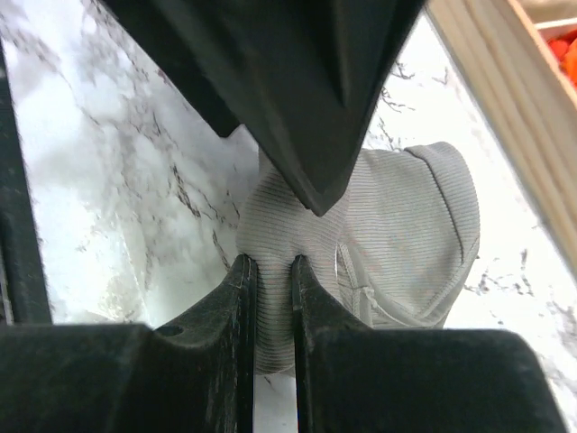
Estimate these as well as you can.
Depth reading at the spot at pixel (x=257, y=210) in m?

0.136 m

Depth reading at the spot at pixel (x=58, y=71) in m?

0.185 m

Depth reading at the spot at pixel (x=562, y=250) in m?

0.210 m

Depth reading at the spot at pixel (x=98, y=150) in m?

0.176 m

Depth reading at the spot at pixel (x=242, y=358) in m?

0.088 m

Depth reading at the spot at pixel (x=29, y=124) in m?

0.173 m

Are the camera and the spot at pixel (x=105, y=24) separated by more than 0.3 m? Return a boolean.

false

